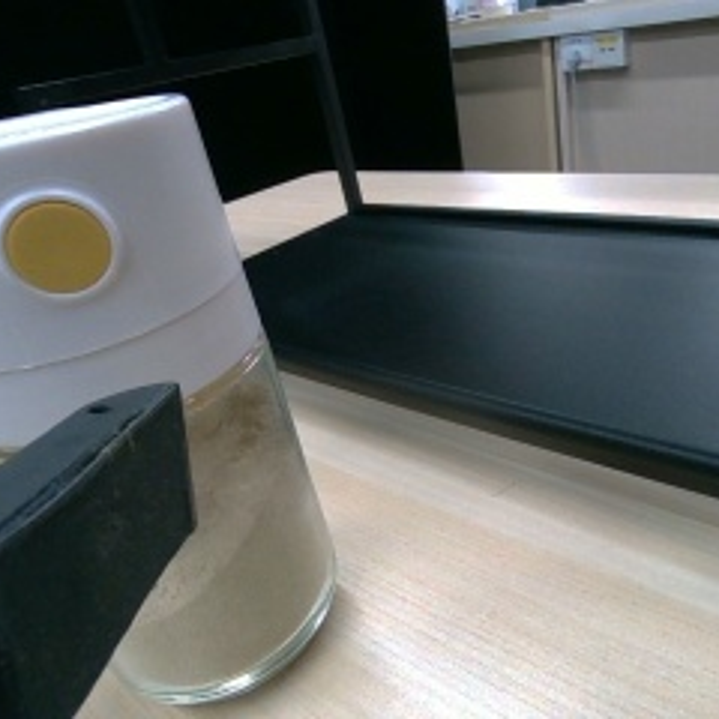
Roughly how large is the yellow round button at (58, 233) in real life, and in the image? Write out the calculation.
Physical size ≈ 1.6 cm
Edges: (58, 202), (58, 292)
Size in pixels = 292 − 202 = 90 px
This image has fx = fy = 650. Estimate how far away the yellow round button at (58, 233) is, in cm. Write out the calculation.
Depth = focal length × physical size / size in pixels = 650 × 1.6 / 90 = 11.6 cm
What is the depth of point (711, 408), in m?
0.24
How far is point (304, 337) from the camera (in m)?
0.34
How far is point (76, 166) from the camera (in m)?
0.11
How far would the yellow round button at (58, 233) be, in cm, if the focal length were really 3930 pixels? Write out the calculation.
Depth = focal length × physical size / size in pixels = 3930 × 1.6 / 90 = 69.9 cm
